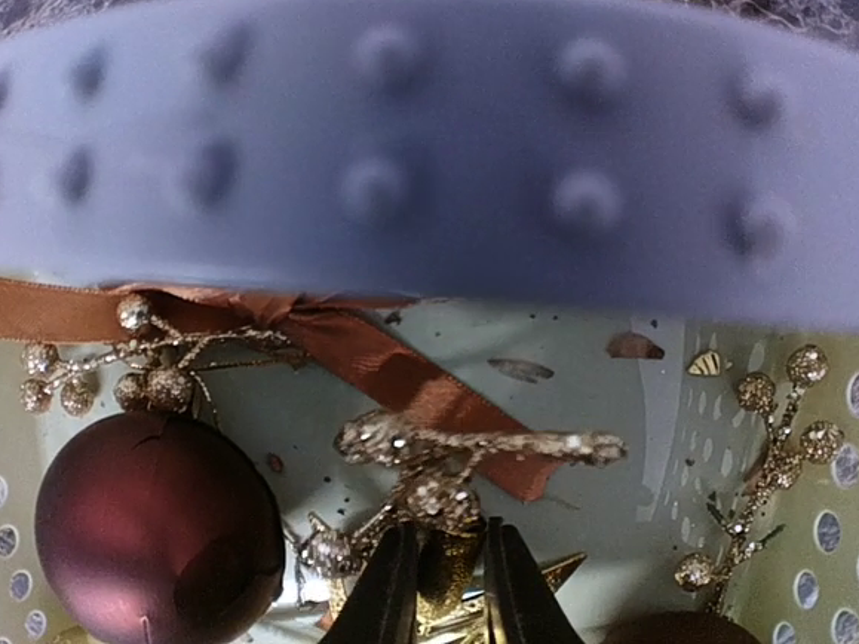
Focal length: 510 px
A list of the two items meant to run from right to left was accidentally written left to right. Which item heads that mistaken list, the gold sprig located at column 698, row 573 or the brown ribbon bow located at column 339, row 336? the brown ribbon bow
If you stuck a marker halfway between the gold ornament located at column 807, row 365 and the brown ribbon bow located at column 339, row 336, which side of the marker would the gold ornament located at column 807, row 365 be on, left or right? right
With the camera's rightward direction counted as positive, is the sideways correction the gripper needs to line up with the gold ornament located at column 807, row 365 negative or positive? positive
Should someone who says the gold sprig located at column 698, row 573 appears left of the gripper in the wrist camera view be corrected? yes
